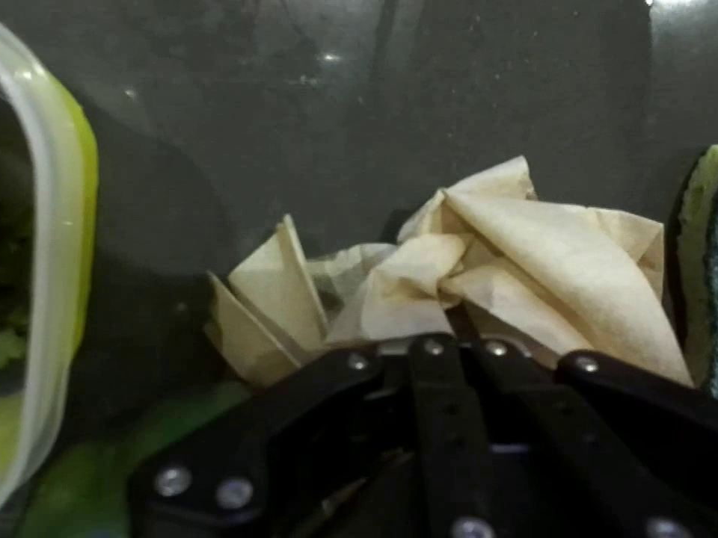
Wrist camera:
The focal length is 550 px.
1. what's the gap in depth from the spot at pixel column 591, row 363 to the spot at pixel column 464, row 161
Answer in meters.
Around 0.067m deeper.
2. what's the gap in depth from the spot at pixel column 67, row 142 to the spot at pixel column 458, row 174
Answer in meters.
Around 0.084m deeper.
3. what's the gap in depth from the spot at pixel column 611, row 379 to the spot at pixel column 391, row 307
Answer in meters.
Around 0.031m deeper.
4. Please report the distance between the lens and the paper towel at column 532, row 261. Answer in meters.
Depth: 0.151m.
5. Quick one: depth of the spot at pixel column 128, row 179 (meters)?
Maybe 0.166m.
